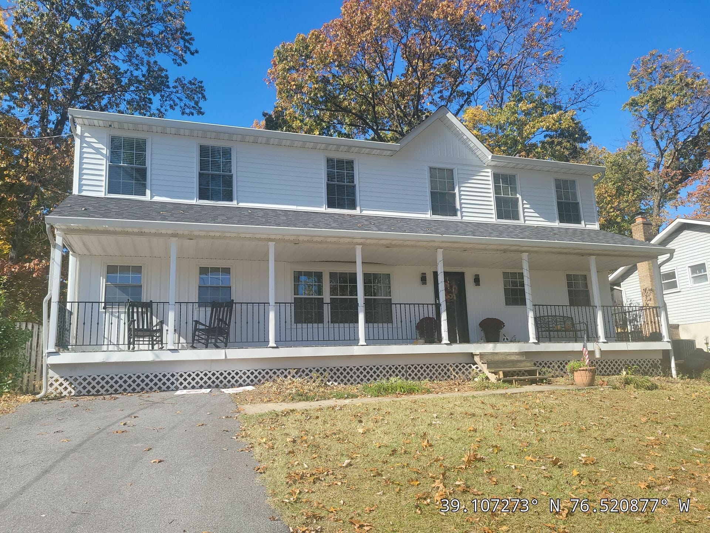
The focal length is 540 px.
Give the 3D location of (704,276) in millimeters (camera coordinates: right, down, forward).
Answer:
(12703, 356, 19594)

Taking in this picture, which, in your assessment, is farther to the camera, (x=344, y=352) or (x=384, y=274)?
(x=384, y=274)

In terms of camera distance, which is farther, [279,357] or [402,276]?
[402,276]

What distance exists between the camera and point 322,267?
14.2 m

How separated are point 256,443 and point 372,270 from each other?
845 cm

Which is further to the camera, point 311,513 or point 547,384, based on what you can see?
point 547,384

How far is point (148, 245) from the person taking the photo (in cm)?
1188

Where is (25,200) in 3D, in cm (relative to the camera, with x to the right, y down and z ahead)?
(-1200, -240, 1961)

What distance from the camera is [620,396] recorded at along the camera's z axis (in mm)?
9977

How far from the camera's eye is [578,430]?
725 centimetres

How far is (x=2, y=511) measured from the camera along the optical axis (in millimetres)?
4676

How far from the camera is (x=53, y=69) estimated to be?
66.4ft

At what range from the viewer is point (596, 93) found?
28641mm

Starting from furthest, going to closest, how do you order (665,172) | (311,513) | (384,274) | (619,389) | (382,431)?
(665,172), (384,274), (619,389), (382,431), (311,513)

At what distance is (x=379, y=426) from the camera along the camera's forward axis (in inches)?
292

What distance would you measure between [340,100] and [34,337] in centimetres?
1759

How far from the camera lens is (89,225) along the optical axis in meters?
10.2

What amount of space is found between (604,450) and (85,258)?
1112cm

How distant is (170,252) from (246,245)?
163 cm

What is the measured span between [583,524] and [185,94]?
2420 cm

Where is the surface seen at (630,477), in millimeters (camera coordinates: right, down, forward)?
(2874, 2196, 5617)

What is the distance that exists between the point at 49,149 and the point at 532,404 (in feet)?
60.8

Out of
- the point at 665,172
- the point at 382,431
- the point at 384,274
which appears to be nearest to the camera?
the point at 382,431
